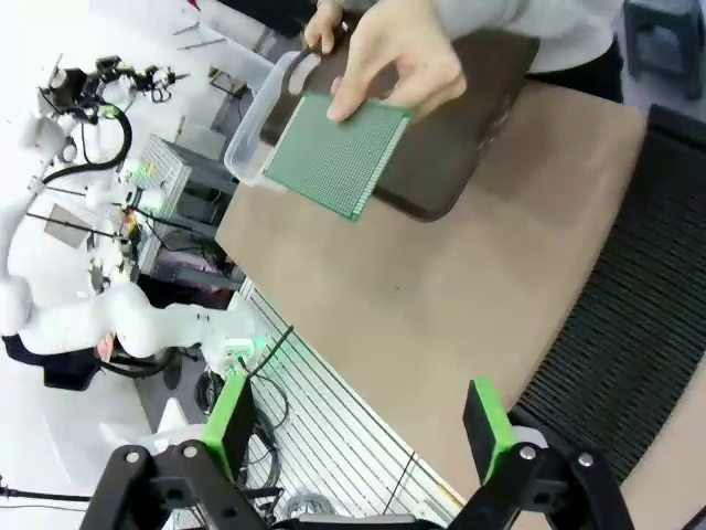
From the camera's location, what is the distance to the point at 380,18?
0.253m

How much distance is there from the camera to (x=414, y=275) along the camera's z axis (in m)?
0.628

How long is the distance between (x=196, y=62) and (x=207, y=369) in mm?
2411

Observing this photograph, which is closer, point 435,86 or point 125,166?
point 435,86

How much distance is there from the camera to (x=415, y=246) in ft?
2.091

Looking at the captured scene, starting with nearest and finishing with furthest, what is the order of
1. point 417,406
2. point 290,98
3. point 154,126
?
1. point 417,406
2. point 290,98
3. point 154,126

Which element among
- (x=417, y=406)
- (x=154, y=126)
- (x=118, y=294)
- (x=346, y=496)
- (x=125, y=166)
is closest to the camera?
(x=417, y=406)

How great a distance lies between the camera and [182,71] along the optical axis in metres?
2.478

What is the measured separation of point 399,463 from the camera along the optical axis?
0.716 m

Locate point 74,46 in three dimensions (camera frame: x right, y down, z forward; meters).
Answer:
(-1.879, -1.532, 1.876)

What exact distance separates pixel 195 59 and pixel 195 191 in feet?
3.504

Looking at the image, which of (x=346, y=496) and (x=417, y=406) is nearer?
(x=417, y=406)

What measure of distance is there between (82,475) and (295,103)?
3.384 ft

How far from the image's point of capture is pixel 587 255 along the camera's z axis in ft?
1.493

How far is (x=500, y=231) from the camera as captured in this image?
546mm

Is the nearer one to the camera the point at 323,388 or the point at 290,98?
the point at 290,98

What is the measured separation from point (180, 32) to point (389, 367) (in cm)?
193.0

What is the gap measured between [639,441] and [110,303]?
1.033 metres

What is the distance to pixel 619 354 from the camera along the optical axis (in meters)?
0.388

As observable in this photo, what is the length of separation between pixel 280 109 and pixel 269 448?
78.6 cm

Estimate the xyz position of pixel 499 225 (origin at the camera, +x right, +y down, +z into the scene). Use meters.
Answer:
(0.212, -0.070, 0.548)

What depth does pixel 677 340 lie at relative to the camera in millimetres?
342

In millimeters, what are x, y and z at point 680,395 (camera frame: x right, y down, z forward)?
(373, 139, 326)
